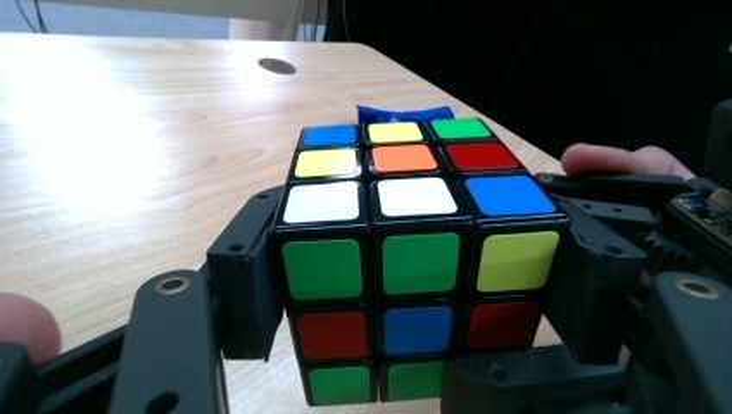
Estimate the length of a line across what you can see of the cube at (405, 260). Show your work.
Real size ≈ 5.7 cm
Endpoints: (278, 267), (555, 252)
Size in pixels = √((555 - 278)² + (267 - 252)²) = 277 px
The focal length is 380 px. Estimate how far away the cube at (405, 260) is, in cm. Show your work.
Distance from the camera = focal length × real size / size in pixels = 380 × 5.7 / 277 = 7.8 cm
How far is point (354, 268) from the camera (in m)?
0.077
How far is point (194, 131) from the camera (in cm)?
31.6
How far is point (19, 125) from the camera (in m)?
0.261
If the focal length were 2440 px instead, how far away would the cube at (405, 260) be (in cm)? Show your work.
Distance from the camera = focal length × real size / size in pixels = 2440 × 5.7 / 277 = 50.2 cm
